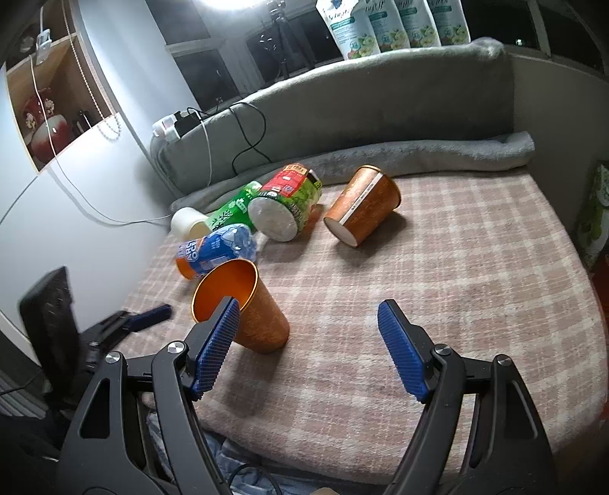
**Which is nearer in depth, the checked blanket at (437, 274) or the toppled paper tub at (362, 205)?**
The checked blanket

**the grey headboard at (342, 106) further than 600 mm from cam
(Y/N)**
N

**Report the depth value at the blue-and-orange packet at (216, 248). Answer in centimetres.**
30.1 cm

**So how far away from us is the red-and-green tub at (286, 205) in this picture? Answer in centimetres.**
28.9 cm

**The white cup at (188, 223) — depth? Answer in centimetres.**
37.9 cm

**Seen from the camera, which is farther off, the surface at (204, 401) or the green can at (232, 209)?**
The green can at (232, 209)

